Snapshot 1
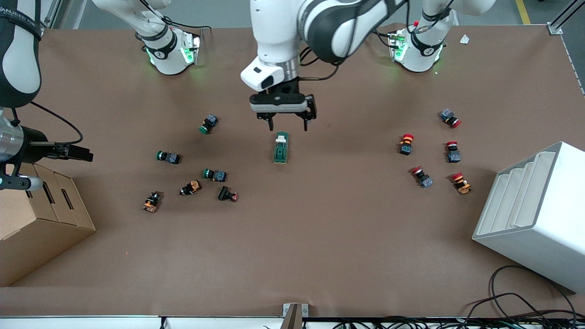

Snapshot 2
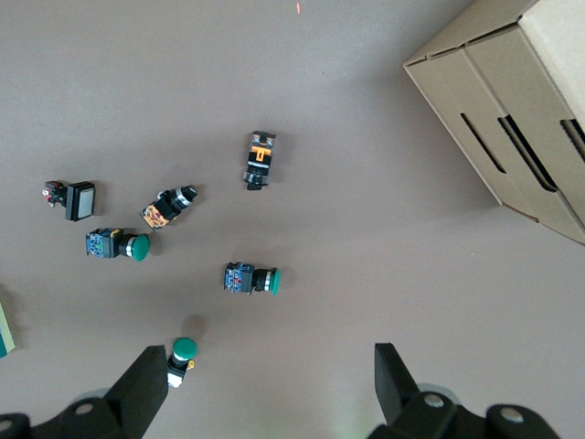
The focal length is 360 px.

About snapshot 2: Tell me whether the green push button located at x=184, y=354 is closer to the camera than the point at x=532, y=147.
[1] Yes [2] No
2
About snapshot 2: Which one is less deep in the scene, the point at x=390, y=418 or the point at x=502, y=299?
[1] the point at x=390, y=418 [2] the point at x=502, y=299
1
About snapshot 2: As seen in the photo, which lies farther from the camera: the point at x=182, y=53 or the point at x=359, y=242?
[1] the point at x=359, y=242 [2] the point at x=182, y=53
1
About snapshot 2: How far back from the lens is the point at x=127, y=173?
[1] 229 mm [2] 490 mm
2
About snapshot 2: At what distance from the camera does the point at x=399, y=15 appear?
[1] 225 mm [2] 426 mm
2
